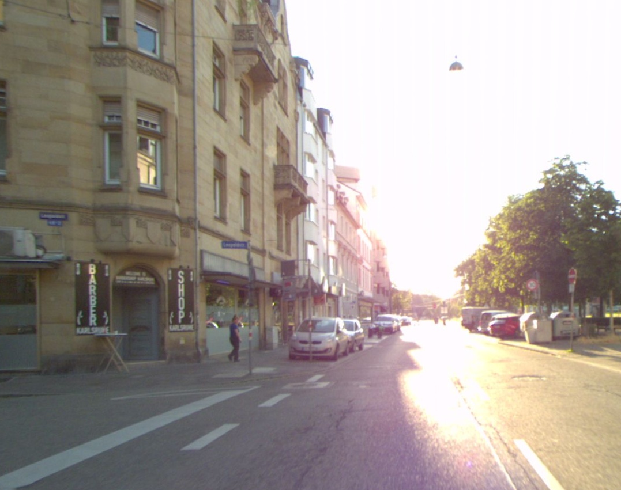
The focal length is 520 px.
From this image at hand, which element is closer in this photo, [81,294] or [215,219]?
[81,294]

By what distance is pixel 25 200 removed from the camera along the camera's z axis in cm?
1571

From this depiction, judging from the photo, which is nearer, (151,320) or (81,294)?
(81,294)

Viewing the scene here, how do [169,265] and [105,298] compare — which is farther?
[169,265]

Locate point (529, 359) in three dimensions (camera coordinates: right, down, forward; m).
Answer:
(7.96, 4.07, 17.56)

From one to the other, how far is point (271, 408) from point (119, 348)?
9553 mm

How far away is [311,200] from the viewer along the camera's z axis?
35.0m

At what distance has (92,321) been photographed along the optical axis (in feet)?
51.9

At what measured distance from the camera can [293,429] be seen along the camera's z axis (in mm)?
7670

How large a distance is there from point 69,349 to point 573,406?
12969 millimetres

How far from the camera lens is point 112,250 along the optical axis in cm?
1605

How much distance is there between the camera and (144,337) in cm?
1781

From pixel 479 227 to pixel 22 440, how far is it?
243 ft

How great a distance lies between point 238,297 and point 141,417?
40.9 ft

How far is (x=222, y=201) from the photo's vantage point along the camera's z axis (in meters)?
21.4

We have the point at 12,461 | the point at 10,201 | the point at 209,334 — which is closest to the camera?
the point at 12,461

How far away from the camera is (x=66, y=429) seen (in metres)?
8.87

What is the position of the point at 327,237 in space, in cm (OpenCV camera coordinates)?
(164, -47, 4042)

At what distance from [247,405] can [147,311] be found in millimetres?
8743

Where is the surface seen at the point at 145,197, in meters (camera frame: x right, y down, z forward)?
(-4.39, -1.22, 16.50)

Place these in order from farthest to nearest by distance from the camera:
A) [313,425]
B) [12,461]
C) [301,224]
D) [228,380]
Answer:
[301,224] → [228,380] → [313,425] → [12,461]

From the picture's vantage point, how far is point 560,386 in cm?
1066

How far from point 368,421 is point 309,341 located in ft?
35.4
